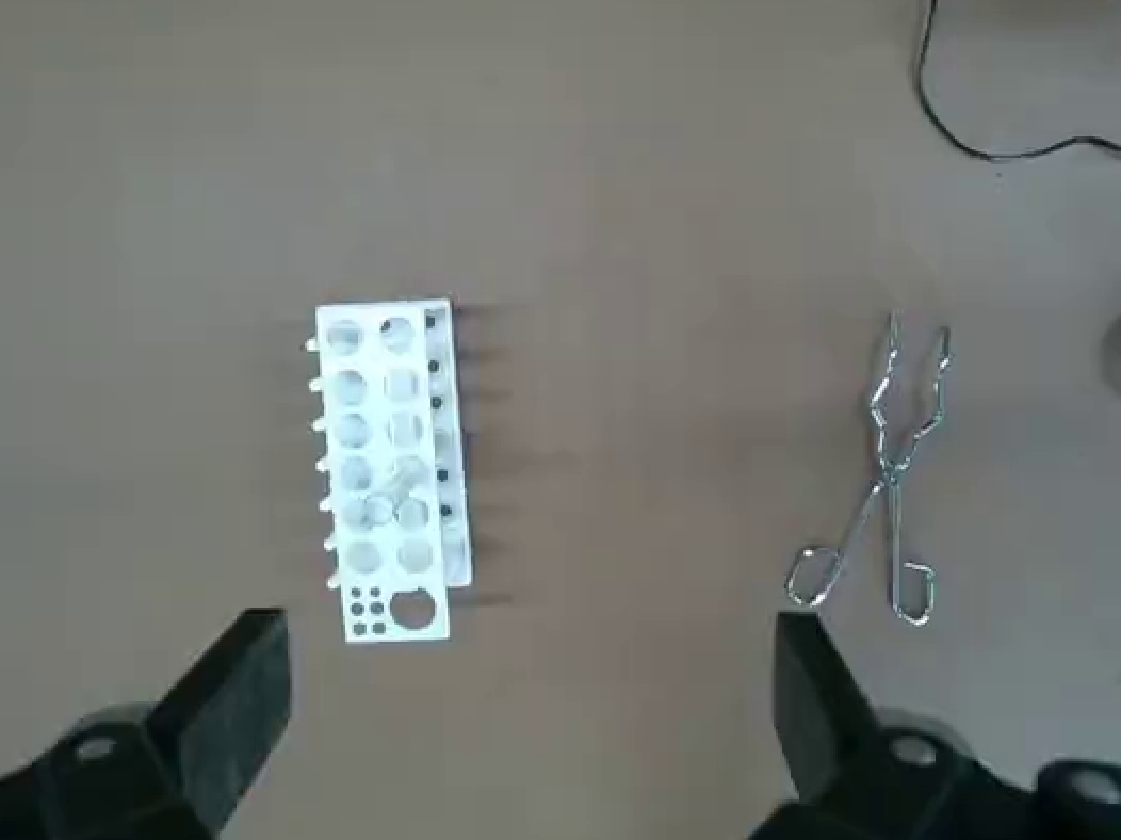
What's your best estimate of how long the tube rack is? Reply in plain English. It's about 8.8in long.
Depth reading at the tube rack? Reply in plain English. Looks like 21.0in.
